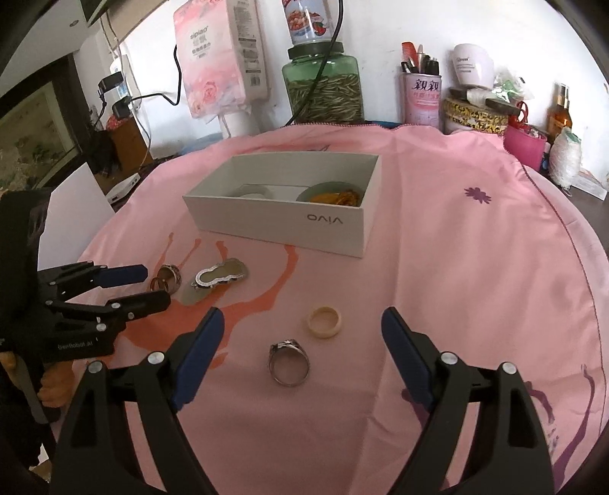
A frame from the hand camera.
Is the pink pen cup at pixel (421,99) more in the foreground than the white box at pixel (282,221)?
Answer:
no
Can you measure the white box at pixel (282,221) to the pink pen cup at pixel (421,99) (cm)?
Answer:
Somewhere around 27.9 cm.
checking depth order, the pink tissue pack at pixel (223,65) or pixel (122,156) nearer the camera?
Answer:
The pink tissue pack at pixel (223,65) is closer.
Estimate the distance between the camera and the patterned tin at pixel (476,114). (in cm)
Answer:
20.5 cm.
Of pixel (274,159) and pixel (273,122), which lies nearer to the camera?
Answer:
Looks like pixel (274,159).
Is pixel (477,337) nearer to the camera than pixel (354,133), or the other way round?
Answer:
Pixel (477,337) is closer to the camera.
